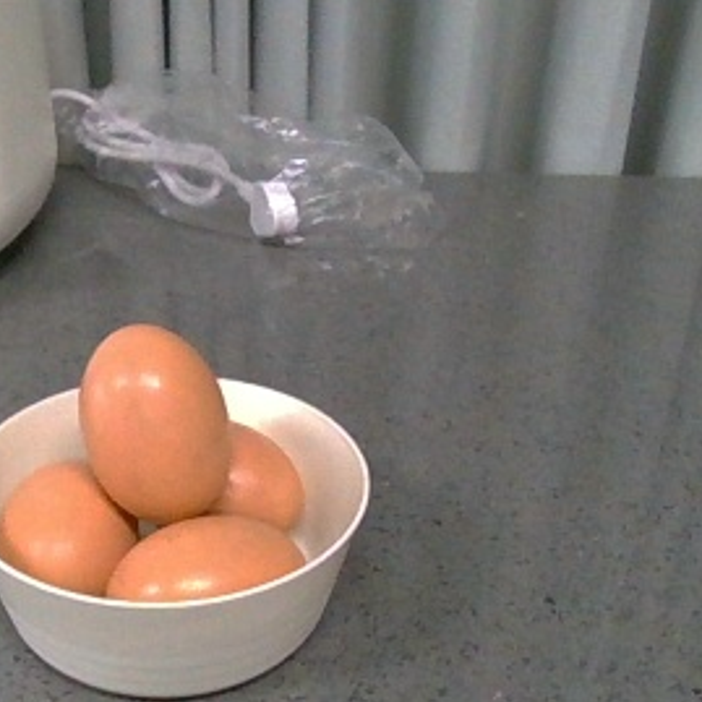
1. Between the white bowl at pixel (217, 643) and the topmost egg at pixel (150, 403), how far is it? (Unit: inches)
2.7 in
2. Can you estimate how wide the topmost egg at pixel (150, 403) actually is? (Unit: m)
0.042 m
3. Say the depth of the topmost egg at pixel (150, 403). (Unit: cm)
28.9 cm
